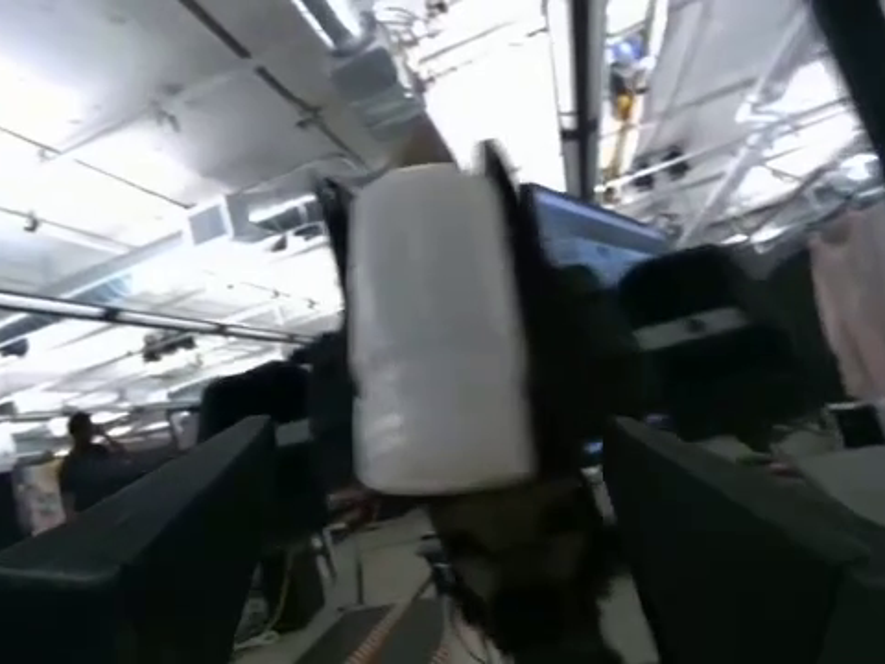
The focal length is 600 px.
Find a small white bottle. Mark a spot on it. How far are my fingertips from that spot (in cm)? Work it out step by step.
Where the fingertips would meet: at (442, 442), depth ≈ 11.0 cm
Small white bottle: at (437, 338), depth ≈ 12.0 cm
Ahead = object depth − fingertip depth = 12.0 − 11.0 = 1.0 cm
Right of the fingertips ≈ 0.0 cm
Down from the fingertips ≈ -1.9 cm
Straight-line distance = √(ahead² + right² + down²) = √(1.0² + 0.0² + (-1.9)²) = 2.1 cm
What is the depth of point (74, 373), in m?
4.736
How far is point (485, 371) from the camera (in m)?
0.120
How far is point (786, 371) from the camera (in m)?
0.162
